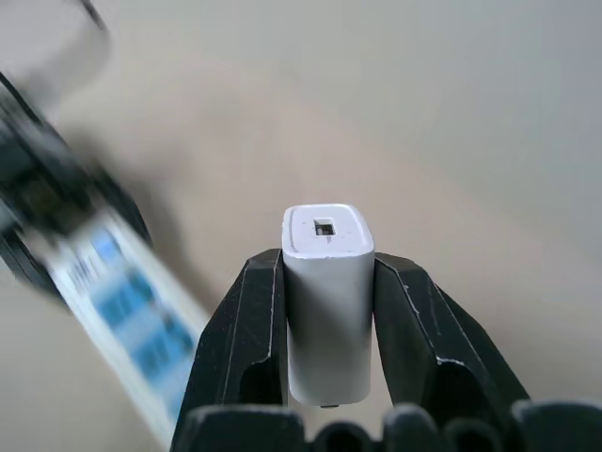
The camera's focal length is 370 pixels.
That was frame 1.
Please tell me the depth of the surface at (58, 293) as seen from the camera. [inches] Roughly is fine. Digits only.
10
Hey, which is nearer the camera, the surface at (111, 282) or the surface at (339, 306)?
surface at (339, 306)
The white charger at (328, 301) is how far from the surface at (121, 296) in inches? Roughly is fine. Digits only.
8
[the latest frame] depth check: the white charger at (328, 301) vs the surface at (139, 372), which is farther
surface at (139, 372)
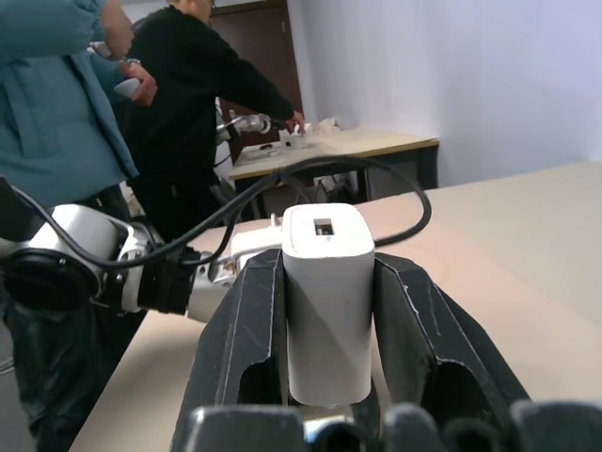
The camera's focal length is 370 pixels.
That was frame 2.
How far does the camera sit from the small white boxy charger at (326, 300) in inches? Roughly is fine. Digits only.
3
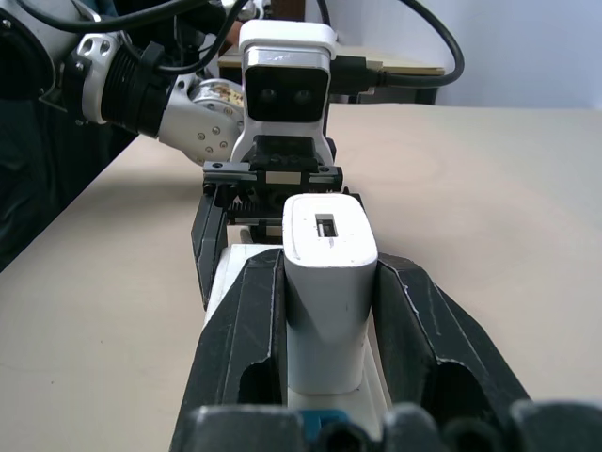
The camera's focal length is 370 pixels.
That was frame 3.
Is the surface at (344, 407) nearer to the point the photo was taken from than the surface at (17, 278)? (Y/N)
Y
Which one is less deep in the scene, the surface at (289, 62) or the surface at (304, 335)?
surface at (304, 335)
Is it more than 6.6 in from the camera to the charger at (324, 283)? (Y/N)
N
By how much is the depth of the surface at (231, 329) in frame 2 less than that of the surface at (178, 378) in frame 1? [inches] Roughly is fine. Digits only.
6
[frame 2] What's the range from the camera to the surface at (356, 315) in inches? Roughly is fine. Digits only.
4
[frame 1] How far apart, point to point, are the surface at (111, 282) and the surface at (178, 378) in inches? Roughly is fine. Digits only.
3
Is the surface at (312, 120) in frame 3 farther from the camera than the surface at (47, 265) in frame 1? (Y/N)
N
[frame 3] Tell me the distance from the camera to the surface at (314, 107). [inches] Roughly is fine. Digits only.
7
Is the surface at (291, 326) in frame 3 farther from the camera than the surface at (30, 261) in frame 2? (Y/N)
N
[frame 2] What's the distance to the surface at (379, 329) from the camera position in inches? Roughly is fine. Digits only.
3
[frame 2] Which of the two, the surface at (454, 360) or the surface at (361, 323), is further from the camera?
surface at (361, 323)
